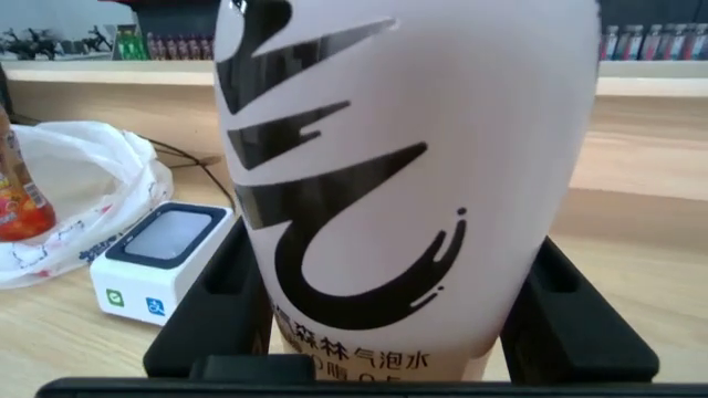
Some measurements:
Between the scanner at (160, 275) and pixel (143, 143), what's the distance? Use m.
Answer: 0.335 metres.
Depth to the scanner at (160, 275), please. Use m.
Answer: 0.312 metres.
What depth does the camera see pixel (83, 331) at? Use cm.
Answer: 33.2 centimetres.
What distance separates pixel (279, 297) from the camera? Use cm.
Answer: 7.8 centimetres.
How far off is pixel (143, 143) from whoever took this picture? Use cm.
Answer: 56.3 centimetres.
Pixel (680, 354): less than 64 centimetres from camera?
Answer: Yes.
